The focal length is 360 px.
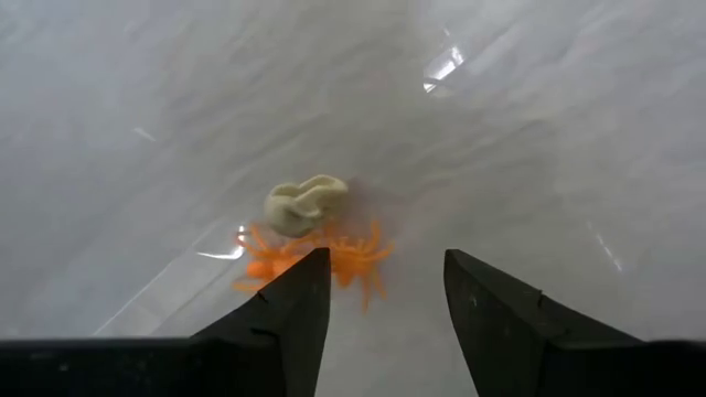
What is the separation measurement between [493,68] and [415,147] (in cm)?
3.0

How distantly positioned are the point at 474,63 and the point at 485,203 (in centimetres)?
4.3

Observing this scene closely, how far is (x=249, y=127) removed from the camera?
106 mm

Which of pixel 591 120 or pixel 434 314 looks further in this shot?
pixel 434 314

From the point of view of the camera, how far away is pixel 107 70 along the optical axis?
0.331 ft

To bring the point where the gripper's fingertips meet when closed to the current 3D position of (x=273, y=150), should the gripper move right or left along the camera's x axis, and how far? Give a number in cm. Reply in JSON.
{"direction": "left", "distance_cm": 3.5}

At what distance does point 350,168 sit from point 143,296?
0.089 meters

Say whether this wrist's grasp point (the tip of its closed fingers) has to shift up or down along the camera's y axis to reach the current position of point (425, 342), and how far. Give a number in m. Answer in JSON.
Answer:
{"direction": "down", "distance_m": 0.034}

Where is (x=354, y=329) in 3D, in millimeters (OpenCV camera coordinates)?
(-1, 47, 133)

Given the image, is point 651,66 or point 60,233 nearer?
point 651,66

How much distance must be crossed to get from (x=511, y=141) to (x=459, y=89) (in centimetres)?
2.3

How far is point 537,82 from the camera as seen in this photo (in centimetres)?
10.1

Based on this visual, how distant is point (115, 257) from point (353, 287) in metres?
0.083

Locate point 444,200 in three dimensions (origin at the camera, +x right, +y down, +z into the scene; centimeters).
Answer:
(2.8, -0.1, 11.4)

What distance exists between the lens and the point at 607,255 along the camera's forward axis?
0.394 feet

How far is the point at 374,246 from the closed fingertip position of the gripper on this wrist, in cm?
1.2

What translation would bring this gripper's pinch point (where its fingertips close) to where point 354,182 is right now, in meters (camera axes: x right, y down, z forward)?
(-0.011, -0.025, 0.002)

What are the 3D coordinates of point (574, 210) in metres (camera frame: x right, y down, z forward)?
(0.070, 0.003, 0.114)

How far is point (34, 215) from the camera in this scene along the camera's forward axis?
11.8 cm

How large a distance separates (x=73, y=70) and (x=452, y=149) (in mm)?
112

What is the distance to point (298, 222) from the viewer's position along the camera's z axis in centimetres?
10.6

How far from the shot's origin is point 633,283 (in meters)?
0.124

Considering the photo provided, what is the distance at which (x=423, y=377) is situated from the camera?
14.1cm

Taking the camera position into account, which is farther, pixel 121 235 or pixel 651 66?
pixel 121 235

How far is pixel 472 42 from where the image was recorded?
97 mm
